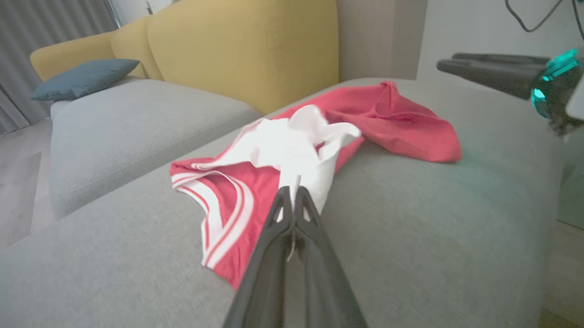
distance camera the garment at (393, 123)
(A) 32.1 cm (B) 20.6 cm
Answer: A
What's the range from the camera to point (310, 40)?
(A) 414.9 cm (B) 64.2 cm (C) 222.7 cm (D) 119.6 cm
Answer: B
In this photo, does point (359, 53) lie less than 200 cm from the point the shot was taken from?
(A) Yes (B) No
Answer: A
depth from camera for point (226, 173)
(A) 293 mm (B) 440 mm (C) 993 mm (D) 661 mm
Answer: A
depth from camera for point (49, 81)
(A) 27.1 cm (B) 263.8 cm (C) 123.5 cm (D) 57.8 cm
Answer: C
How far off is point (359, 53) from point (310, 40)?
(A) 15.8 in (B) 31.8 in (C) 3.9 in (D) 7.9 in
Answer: D
